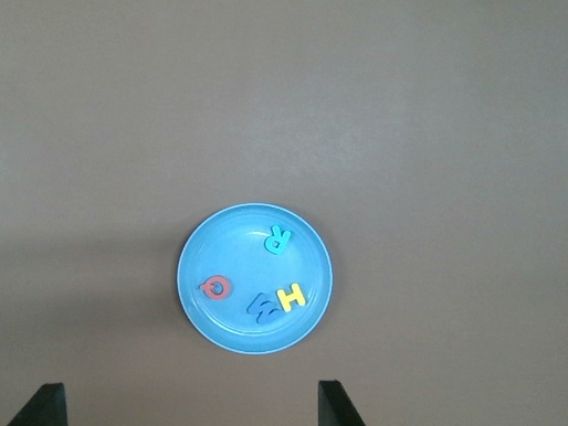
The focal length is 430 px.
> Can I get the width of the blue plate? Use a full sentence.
The blue plate is roughly 0.196 m across.
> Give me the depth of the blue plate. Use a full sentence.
The z-distance from the camera to the blue plate is 0.564 m.
